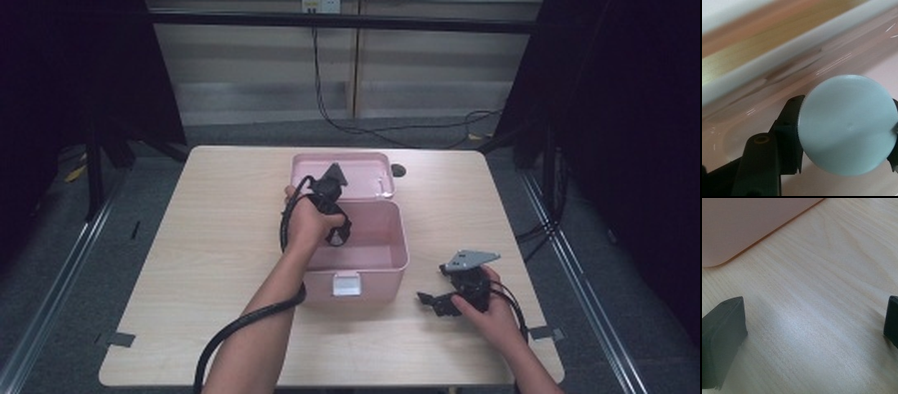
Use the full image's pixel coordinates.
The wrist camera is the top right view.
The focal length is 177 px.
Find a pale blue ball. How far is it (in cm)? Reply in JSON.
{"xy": [848, 124], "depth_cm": 7.7}
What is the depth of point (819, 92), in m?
0.078
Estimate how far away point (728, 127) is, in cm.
14.4
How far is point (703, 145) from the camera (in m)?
0.142
